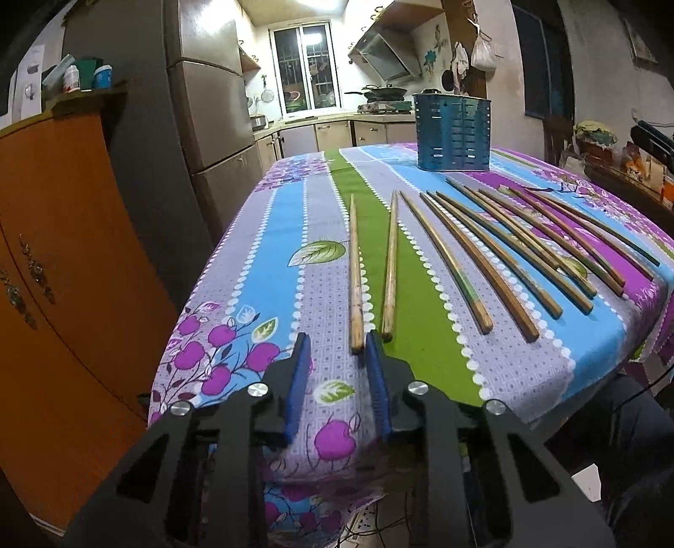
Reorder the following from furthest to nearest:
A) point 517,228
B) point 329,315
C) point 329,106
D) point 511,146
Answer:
point 329,106, point 511,146, point 517,228, point 329,315

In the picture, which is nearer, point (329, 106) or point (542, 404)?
point (542, 404)

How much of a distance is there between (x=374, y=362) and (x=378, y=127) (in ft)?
5.98

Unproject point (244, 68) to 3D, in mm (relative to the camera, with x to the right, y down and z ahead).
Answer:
(-1092, -2458, 2140)

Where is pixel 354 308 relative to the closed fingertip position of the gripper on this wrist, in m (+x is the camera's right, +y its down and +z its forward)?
(0.010, -0.017, 0.023)

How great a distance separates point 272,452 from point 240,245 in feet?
0.68

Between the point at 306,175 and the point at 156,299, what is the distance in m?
0.62

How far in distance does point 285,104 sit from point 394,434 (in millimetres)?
3648

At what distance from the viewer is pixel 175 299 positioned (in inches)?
32.94

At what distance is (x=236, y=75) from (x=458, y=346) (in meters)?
1.17

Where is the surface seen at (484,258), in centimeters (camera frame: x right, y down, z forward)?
(10.9, -1.5, 17.1)

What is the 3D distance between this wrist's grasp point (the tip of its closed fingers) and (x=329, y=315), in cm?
2.7

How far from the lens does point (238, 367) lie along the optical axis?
0.425ft

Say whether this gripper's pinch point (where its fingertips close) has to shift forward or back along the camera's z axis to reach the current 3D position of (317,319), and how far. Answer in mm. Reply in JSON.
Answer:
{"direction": "forward", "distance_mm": 22}

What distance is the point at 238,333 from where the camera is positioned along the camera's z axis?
150mm

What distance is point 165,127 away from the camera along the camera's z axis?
0.50 metres

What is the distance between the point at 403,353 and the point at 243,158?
955 mm

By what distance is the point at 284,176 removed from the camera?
0.48 meters

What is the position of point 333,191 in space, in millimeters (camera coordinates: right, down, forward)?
(-5, -122, 349)

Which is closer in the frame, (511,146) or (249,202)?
(249,202)

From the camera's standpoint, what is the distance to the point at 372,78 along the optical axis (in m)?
2.54

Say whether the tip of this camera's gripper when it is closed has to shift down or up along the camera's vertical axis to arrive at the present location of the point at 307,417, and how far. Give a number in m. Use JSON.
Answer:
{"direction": "down", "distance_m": 0.026}

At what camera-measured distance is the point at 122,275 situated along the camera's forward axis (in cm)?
52.3

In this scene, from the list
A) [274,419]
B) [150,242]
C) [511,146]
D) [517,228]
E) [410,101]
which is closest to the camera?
[274,419]

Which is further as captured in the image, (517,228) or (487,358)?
(517,228)

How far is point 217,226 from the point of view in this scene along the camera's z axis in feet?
2.31

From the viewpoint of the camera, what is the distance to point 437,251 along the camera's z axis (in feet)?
0.64
